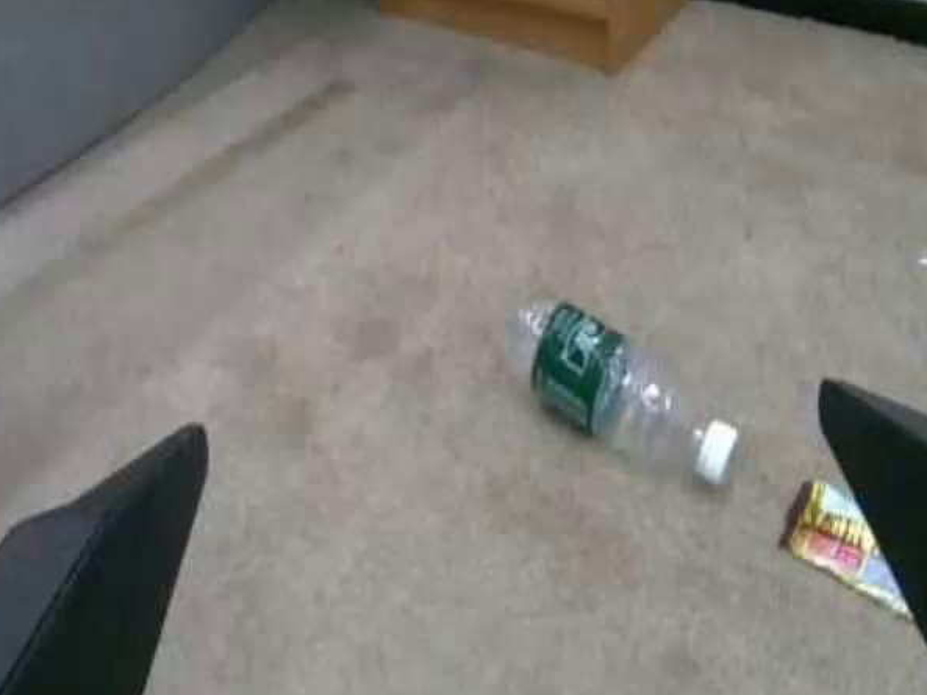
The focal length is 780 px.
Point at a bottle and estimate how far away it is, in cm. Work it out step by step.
Pixel: (593, 380)
Opposite edges: (511, 323), (729, 469)
Size in the image = sqrt((729 - 511)^2 + (469 - 323)^2) = 262 px
Real size ≈ 18.0 cm
Depth = focal length * real size / size in the image = 780 * 18.0 / 262 = 53.6 cm
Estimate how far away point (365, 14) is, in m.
1.224
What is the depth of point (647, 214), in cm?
80.6
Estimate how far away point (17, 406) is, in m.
0.617
